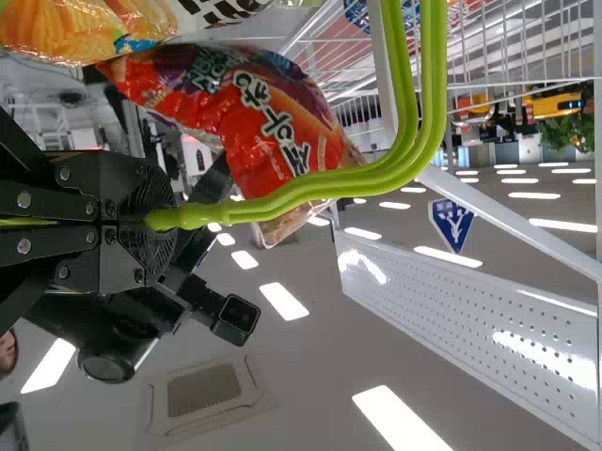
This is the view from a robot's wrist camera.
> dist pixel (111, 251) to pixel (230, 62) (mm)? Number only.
196
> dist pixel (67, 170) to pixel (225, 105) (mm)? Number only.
168
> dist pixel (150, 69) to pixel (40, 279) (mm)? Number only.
224
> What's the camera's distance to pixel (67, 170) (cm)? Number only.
12.5
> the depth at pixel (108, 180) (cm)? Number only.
14.0
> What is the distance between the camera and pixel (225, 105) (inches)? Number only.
10.9
